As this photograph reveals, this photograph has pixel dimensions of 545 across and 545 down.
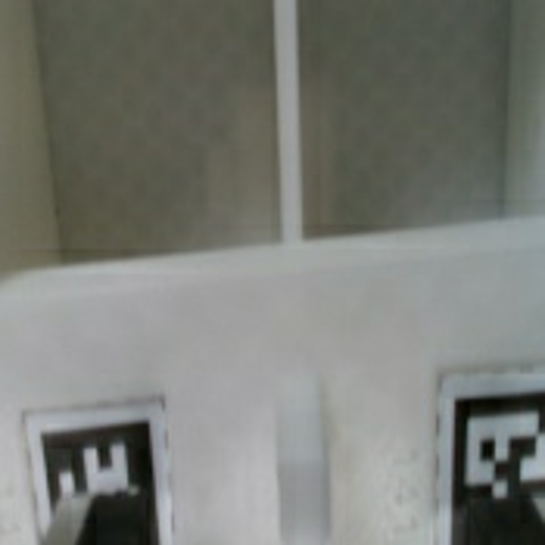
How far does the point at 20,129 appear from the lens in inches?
4.87

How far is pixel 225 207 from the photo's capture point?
13.9 centimetres

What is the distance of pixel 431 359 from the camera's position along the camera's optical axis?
8.8 cm

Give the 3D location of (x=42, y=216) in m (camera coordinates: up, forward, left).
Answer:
(0.008, 0.132, 0.061)

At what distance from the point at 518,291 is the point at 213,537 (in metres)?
0.061

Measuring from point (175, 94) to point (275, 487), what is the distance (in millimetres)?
70

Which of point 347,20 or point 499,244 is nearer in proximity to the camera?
point 499,244

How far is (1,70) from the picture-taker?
0.386ft

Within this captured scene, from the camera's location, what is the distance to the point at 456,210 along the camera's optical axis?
0.457 feet

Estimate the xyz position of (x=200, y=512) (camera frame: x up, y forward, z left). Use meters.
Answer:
(-0.026, 0.094, 0.014)

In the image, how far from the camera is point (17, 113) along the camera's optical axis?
123mm

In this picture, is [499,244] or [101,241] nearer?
[499,244]

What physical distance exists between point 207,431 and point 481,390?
0.050 m

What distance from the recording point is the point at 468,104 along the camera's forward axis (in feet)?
0.441

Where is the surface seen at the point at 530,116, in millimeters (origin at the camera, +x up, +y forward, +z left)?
(22, 123, -64)

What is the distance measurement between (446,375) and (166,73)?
0.085 meters

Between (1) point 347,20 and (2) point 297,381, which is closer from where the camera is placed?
(2) point 297,381

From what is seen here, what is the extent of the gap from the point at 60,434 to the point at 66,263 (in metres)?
0.055

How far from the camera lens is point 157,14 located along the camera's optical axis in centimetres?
13.0

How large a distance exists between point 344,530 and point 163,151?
0.251 ft

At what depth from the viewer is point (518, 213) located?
0.131 metres
